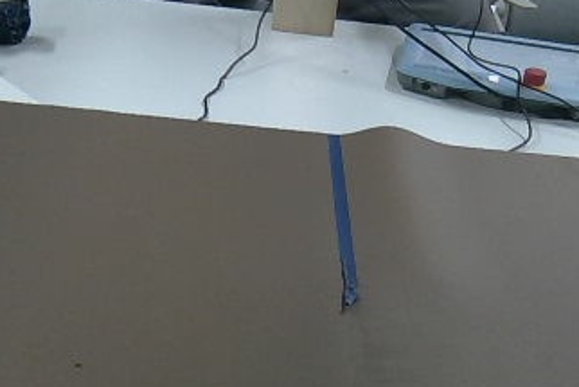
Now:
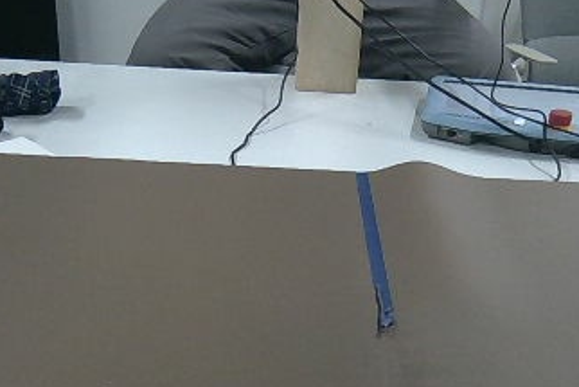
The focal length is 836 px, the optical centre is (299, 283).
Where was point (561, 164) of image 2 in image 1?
[532, 125]
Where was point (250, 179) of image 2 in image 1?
[223, 138]
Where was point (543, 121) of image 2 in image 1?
[518, 79]
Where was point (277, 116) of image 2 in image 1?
[253, 58]
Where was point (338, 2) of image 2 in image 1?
out of view
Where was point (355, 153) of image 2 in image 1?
[328, 106]
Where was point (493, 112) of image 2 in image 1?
[468, 67]
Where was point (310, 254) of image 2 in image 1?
[280, 223]
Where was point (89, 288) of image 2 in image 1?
[60, 252]
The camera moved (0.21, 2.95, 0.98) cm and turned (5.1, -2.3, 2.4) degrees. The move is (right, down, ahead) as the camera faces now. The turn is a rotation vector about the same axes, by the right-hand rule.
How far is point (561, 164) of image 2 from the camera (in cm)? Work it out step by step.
In image 1: (532, 125)
Lens distortion: small
With the camera's turn undone = (532, 125) rotated by (-5.1, 2.3, -2.4) degrees = (560, 189)
Shift in y = 189 - 164 = 25 px
Pixels from centre = 189 - 283 = -94 px
Depth = (focal length · move down - pixels from centre · move ahead) / shift = (836 · 2.95 - (-94) · 0.98) / 25 = (2466.2 - (-92.12)) / 25 = 2558.32 / 25 = 102.3 cm
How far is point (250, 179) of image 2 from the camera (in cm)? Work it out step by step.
In image 1: (223, 138)
Lens distortion: small
With the camera's turn undone = (223, 138) rotated by (-5.1, 2.3, -2.4) degrees = (253, 217)
Shift in y = 217 - 179 = 38 px
Pixels from centre = 217 - 283 = -66 px
Depth = (focal length · move down - pixels from centre · move ahead) / shift = (836 · 2.95 - (-66) · 0.98) / 38 = (2466.2 - (-64.68)) / 38 = 2530.88 / 38 = 66.6 cm
